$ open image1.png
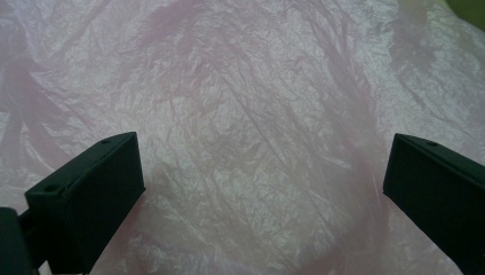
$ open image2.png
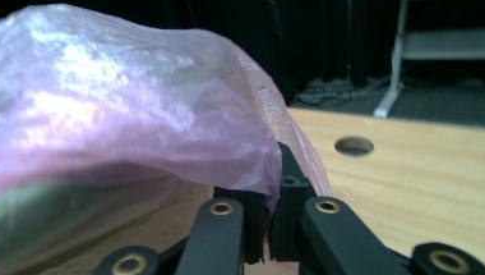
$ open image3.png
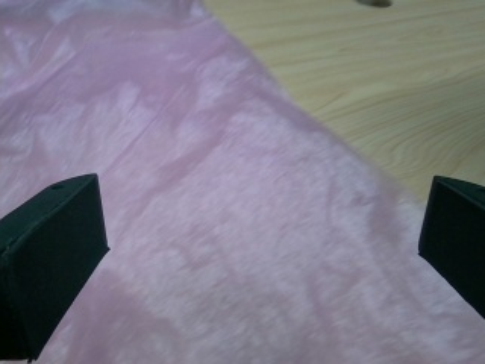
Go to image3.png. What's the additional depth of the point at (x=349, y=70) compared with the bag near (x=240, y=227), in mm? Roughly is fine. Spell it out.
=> One hundred twenty-three millimetres
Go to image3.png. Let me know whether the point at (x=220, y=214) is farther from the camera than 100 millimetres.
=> Yes
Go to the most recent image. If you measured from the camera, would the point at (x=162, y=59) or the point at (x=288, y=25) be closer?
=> The point at (x=162, y=59)
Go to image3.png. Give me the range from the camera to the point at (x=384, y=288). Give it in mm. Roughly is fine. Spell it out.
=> One hundred sixty-two millimetres
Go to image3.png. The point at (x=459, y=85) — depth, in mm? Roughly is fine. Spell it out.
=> Two hundred ninety-eight millimetres
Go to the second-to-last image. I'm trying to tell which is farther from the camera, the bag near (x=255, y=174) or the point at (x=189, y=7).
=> The point at (x=189, y=7)
